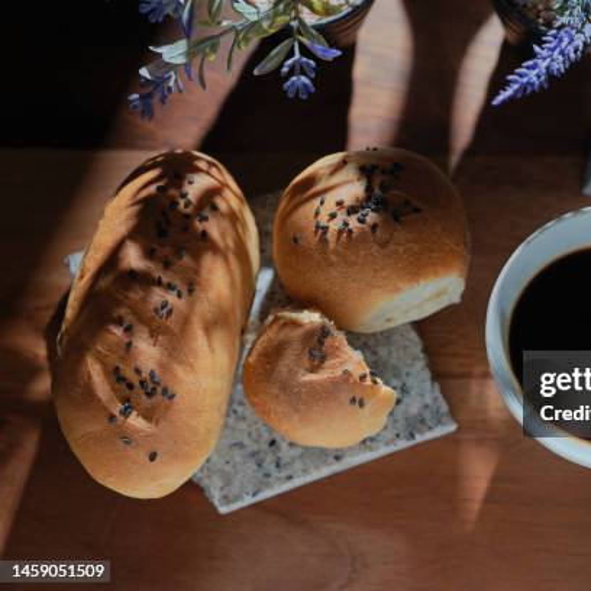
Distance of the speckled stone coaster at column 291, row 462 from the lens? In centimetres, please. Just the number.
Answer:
53.8
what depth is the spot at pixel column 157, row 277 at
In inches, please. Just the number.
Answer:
19.7
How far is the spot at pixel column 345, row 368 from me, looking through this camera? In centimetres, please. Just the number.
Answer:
50.2
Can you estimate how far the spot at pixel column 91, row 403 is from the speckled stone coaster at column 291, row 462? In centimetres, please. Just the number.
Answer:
8.2
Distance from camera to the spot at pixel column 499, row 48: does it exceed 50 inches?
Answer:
Nope.
